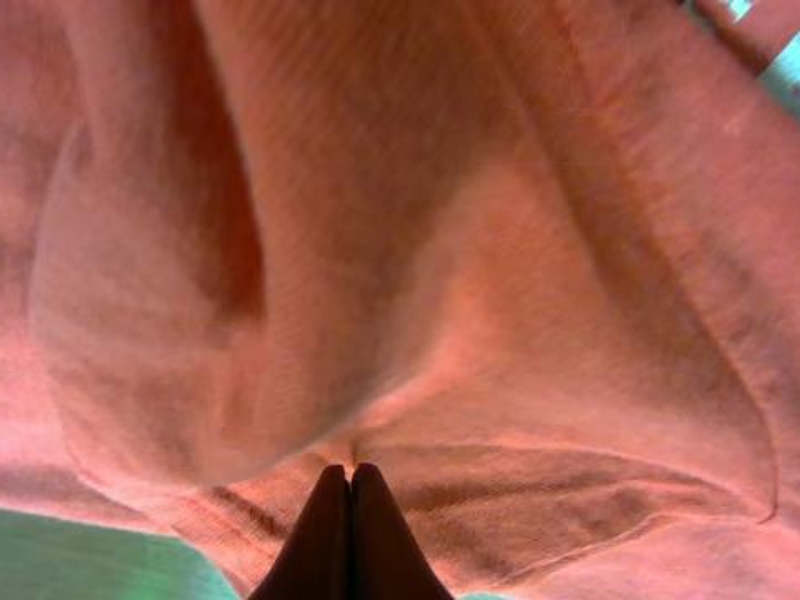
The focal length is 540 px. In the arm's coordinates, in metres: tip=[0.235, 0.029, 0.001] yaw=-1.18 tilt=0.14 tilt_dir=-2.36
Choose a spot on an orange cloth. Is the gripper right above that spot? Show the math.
Orange cloth: pixel (452, 242)
Where the gripper would land: (349, 458)
Offset right in the image ≈ 0.013 m
Offset up in the image ≈ 0.049 m
Image right, in the arm's axes = (cos(yaw), sin(yaw)) = (cos(-1.18), sin(-1.18)) = (0.381, -0.925)
Image up, in the arm's axes = (-sin(yaw), cos(yaw)) = (0.925, 0.381)
Move = offset right × image right + offset up × image up = 0.013 × (0.381, -0.925) + 0.049 × (0.925, 0.381) = (0.050, 0.007) m
Goal = tip + move = (0.235, 0.029) + (0.050, 0.007) = (0.285, 0.036) m
Distance to move = √(0.050² + 0.007²) = 0.050 m
Lined up (within 0.02 m)? 0.050 ≥ 0.02, so no
